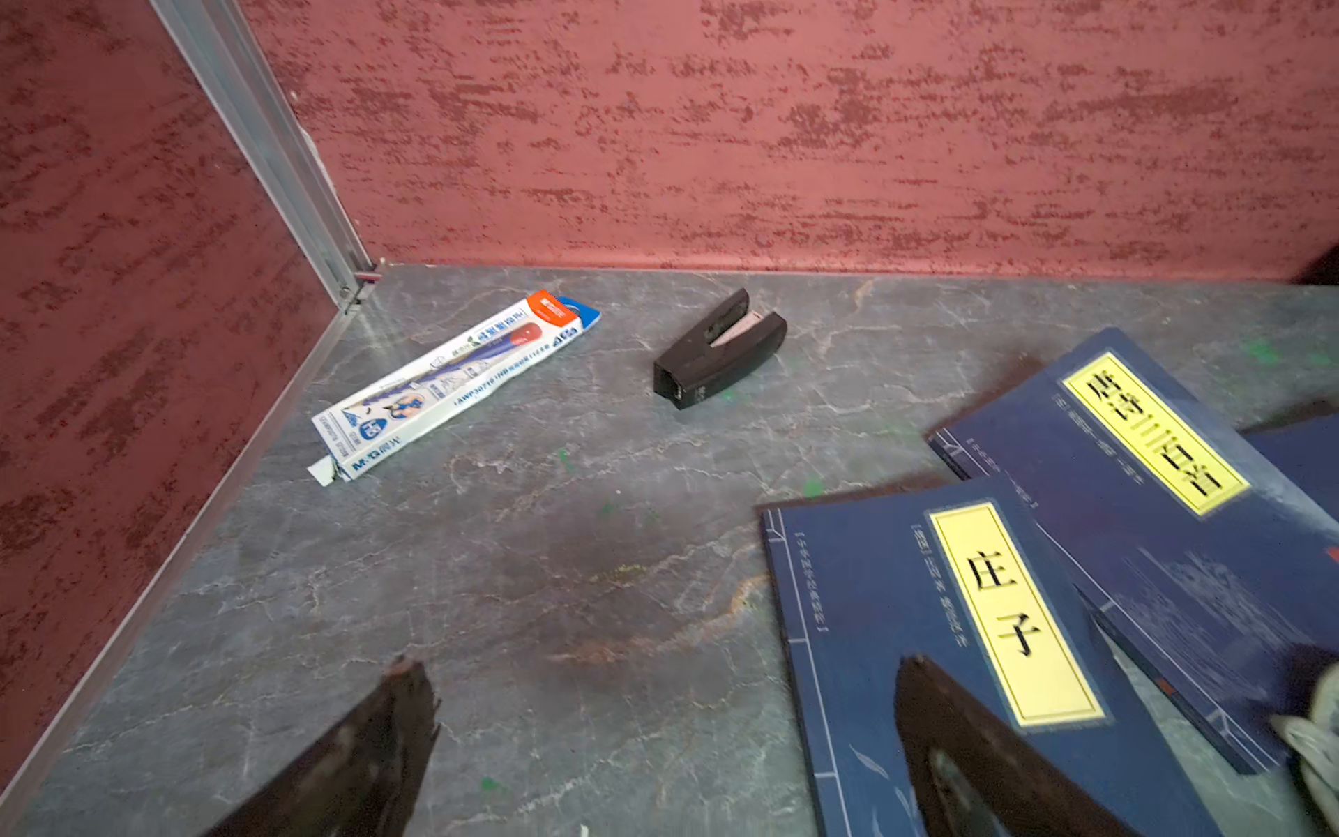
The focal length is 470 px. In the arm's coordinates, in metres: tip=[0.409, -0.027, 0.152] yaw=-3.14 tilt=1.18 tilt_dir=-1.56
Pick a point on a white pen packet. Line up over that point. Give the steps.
White pen packet: at (457, 379)
Spot straight below the gripper: (665, 771)
Gap right in the image ≈ -0.143 m
Gap up in the image ≈ 0.203 m
Image right, in the arm's axes = (cos(yaw), sin(yaw)) = (cos(-3.14), sin(-3.14)) = (-1.000, -0.002)
Image up, in the arm's axes = (-sin(yaw), cos(yaw)) = (0.002, -1.000)
Move = gap right × image right + gap up × image up = -0.143 × (-1.000, -0.002) + 0.203 × (0.002, -1.000) = (0.143, -0.203) m
New position = tip + move = (0.409, -0.027) + (0.143, -0.203) = (0.552, -0.230) m
Distance to move = √(0.143² + (-0.203)²) = 0.248 m
Lined up to begin with (within 0.02 m)? 0.248 ≥ 0.02, so no
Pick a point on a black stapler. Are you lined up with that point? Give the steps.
Black stapler: at (717, 347)
Spot straight below the gripper: (665, 771)
Gap right in the image ≈ 0.035 m
Gap up in the image ≈ 0.221 m
Image right, in the arm's axes = (cos(yaw), sin(yaw)) = (cos(-3.14), sin(-3.14)) = (-1.000, -0.002)
Image up, in the arm's axes = (-sin(yaw), cos(yaw)) = (0.002, -1.000)
Move = gap right × image right + gap up × image up = 0.035 × (-1.000, -0.002) + 0.221 × (0.002, -1.000) = (-0.035, -0.221) m
New position = tip + move = (0.409, -0.027) + (-0.035, -0.221) = (0.374, -0.248) m
Distance to move = √((-0.035)² + (-0.221)²) = 0.224 m
Lined up (within 0.02 m)? 0.224 ≥ 0.02, so no
